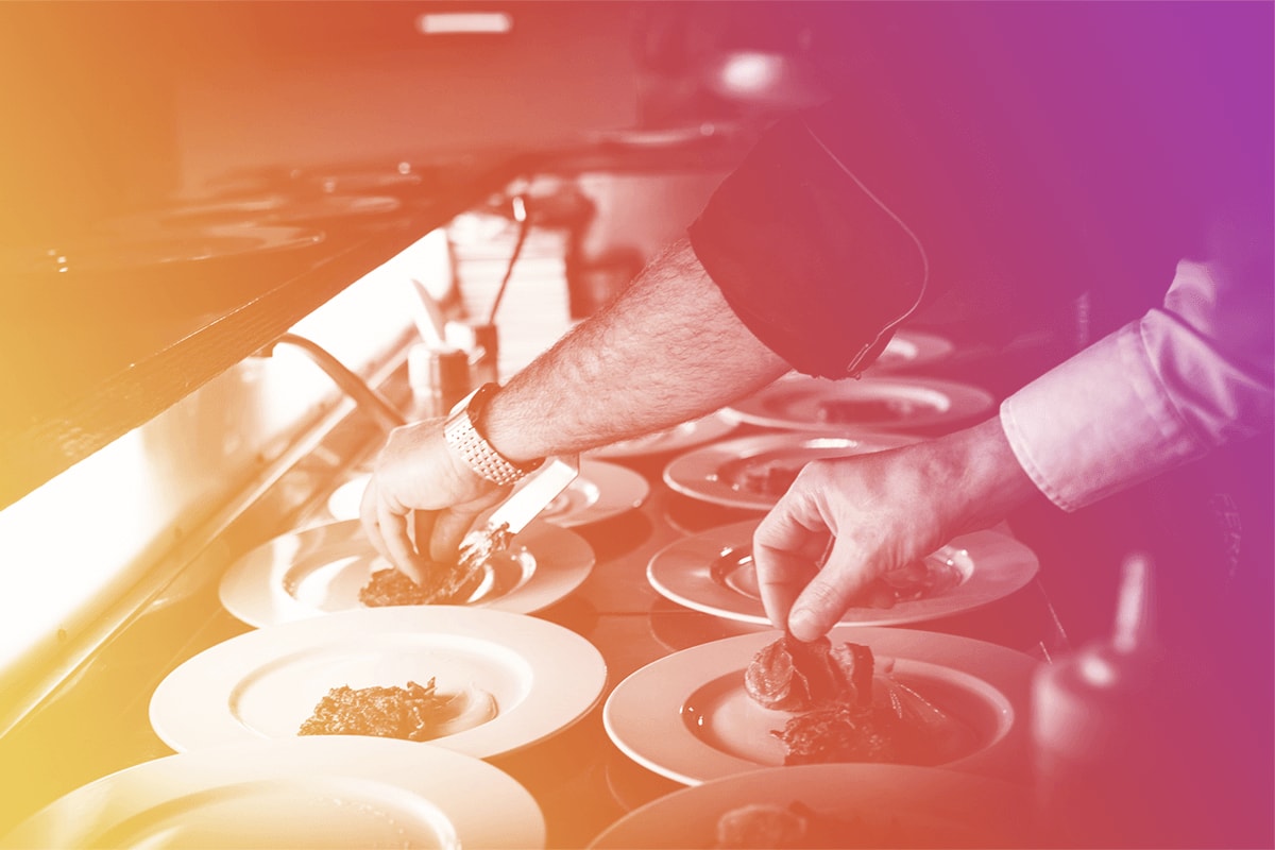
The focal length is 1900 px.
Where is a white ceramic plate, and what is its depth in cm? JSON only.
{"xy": [384, 659], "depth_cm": 126.2}
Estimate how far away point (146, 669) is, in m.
1.259
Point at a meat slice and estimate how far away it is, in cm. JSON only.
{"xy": [810, 675], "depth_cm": 116.6}
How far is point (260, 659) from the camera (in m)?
1.235
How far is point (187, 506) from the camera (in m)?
1.471
